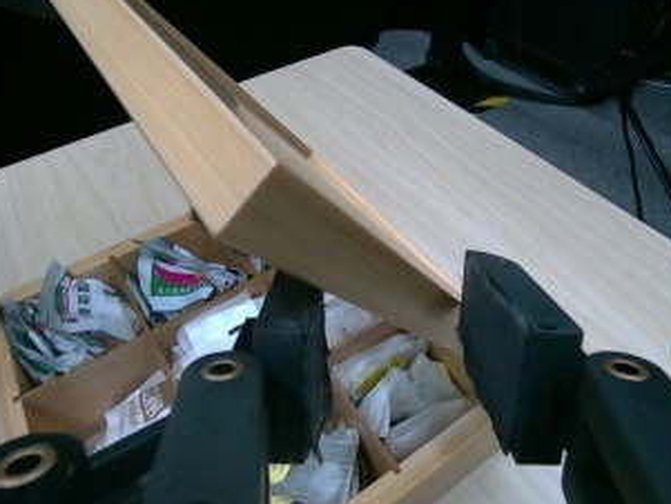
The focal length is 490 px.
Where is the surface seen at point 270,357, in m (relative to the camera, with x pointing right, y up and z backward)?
(-0.010, -0.016, -0.074)

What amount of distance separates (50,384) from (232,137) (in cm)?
25.1

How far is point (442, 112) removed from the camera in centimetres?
54.0

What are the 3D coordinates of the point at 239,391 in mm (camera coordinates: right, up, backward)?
(-13, -19, -66)

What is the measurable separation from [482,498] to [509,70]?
1.809 meters

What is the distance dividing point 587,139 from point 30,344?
64.39 inches

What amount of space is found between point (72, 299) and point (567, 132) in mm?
1604

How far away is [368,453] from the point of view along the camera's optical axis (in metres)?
0.240

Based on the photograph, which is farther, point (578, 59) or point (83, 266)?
point (578, 59)

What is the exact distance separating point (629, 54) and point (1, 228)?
1.823m

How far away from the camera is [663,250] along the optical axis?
39.2 centimetres

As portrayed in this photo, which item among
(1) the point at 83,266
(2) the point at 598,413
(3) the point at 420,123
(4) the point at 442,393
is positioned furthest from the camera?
(3) the point at 420,123

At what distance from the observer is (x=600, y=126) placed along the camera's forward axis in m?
1.564

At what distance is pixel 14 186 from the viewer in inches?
19.24

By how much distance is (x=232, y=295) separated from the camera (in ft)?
0.963

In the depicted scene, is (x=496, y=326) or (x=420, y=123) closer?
(x=496, y=326)

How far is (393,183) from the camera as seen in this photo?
1.520 feet

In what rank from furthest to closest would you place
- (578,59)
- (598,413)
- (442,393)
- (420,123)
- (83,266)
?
1. (578,59)
2. (420,123)
3. (83,266)
4. (442,393)
5. (598,413)

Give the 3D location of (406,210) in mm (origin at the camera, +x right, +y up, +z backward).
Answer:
(65, 37, -438)

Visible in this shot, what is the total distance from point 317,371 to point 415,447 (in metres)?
0.179

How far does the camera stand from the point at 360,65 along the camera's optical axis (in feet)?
2.028

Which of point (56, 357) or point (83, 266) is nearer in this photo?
point (56, 357)

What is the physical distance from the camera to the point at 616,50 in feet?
4.885
